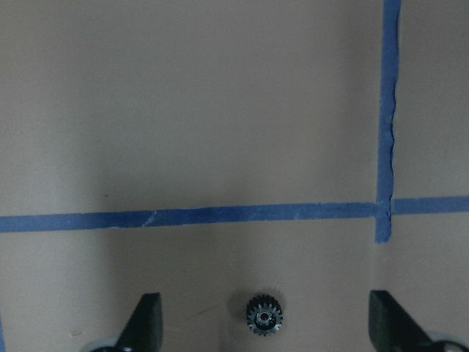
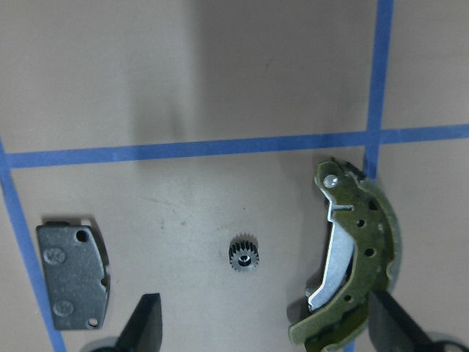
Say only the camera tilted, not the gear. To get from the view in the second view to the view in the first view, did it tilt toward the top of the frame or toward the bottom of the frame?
toward the top of the frame

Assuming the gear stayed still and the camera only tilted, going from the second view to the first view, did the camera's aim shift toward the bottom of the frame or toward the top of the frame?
toward the top of the frame

